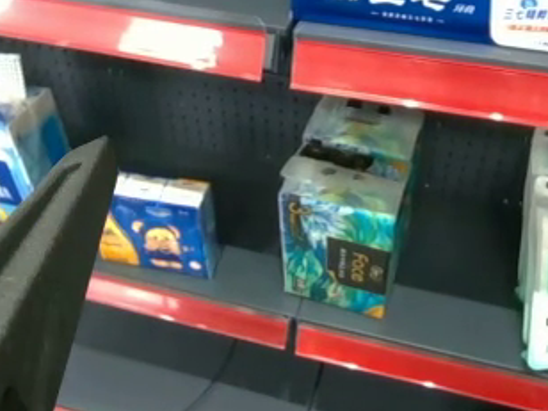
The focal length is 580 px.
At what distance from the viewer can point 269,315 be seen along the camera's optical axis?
0.751m

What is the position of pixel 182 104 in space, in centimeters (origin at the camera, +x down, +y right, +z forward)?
(-16.0, -14.3, 92.9)

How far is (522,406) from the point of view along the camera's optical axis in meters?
0.683

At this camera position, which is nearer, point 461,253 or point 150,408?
point 461,253

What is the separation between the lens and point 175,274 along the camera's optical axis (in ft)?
2.610

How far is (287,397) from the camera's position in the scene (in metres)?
1.054

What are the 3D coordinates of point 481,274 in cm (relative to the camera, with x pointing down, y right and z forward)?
(9.7, 28.9, 79.4)

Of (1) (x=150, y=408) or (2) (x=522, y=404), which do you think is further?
(1) (x=150, y=408)

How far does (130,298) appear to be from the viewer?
795 mm

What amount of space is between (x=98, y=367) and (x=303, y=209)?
65.2 centimetres

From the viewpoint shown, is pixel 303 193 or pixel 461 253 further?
pixel 461 253

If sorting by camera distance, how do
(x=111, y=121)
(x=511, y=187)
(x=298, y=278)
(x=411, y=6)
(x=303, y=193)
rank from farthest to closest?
(x=111, y=121), (x=511, y=187), (x=298, y=278), (x=303, y=193), (x=411, y=6)

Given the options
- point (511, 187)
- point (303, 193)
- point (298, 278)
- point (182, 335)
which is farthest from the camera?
point (182, 335)

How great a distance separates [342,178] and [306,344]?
0.769 ft

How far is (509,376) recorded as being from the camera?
2.232 feet

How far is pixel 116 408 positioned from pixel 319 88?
31.17 inches

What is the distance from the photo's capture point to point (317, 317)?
74.5 cm

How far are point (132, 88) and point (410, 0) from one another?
1.956ft

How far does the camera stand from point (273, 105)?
0.875 meters

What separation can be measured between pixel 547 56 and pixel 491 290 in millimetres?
419

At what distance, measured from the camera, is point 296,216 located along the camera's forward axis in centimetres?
66.0

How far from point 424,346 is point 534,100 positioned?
380mm

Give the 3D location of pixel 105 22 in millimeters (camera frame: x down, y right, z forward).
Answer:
(-158, -145, 507)
